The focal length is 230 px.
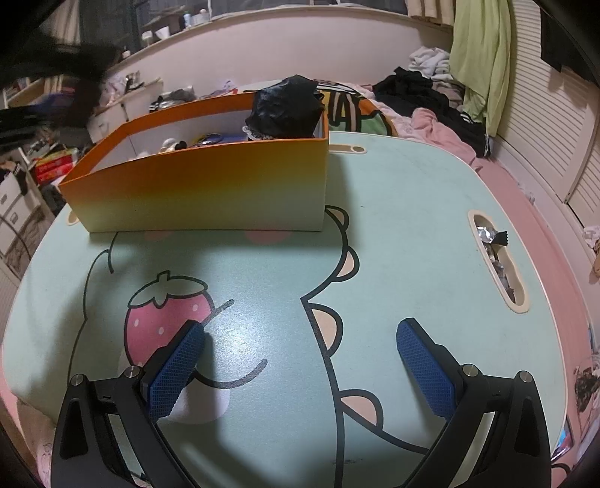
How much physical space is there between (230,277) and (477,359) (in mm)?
165

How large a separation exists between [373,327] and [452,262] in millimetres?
78

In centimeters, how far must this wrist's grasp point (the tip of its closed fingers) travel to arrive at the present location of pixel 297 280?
2.6

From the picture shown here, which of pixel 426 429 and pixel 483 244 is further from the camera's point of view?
pixel 483 244

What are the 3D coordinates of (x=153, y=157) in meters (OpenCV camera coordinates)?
(-0.097, -0.063, 0.120)

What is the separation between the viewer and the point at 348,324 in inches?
4.97

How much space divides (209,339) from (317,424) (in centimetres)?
7.7

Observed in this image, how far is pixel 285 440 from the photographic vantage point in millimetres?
81

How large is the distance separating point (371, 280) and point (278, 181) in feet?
0.281

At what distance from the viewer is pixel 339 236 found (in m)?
0.164

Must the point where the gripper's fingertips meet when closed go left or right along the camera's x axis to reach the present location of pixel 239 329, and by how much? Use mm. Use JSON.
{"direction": "left", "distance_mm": 37}

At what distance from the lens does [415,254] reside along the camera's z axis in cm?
14.9

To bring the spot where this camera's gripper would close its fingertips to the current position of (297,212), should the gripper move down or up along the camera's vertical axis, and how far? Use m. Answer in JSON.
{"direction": "up", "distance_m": 0.064}

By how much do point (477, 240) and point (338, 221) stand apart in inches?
4.71

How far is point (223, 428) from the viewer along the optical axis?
0.085m

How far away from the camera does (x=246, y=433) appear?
84 millimetres

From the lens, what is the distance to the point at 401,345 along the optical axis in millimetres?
106

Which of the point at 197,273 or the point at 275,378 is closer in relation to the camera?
the point at 275,378

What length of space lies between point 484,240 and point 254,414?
0.210 m

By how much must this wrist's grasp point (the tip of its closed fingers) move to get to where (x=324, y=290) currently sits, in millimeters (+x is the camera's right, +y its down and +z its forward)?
(15, -13, 12)

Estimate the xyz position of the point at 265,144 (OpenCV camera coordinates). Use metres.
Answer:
(-0.019, -0.061, 0.118)

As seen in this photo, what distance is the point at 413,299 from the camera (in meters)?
0.128

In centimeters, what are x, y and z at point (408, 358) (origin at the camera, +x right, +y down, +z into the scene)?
(5.2, 5.0, 9.2)

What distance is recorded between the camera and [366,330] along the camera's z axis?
4.81 inches
